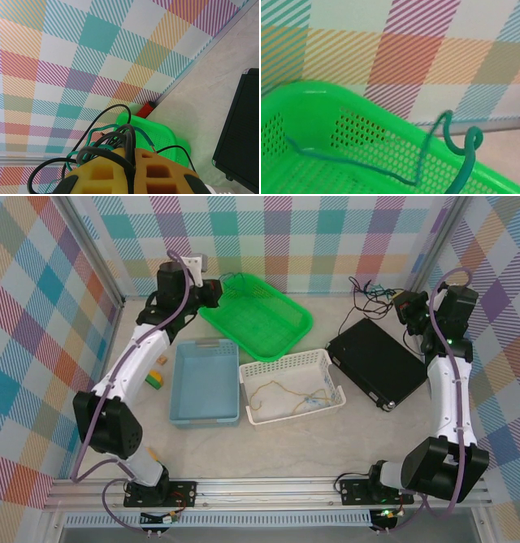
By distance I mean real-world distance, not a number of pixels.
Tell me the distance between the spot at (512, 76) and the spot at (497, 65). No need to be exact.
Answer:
The distance of the spot at (512, 76) from the spot at (497, 65) is about 2 inches.
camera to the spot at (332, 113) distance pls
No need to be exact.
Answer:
From the viewpoint of this photo, the spot at (332, 113) is 17 inches away.
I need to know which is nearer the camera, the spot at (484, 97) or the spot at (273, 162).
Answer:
Of the spot at (484, 97) and the spot at (273, 162), the camera is closer to the spot at (273, 162).
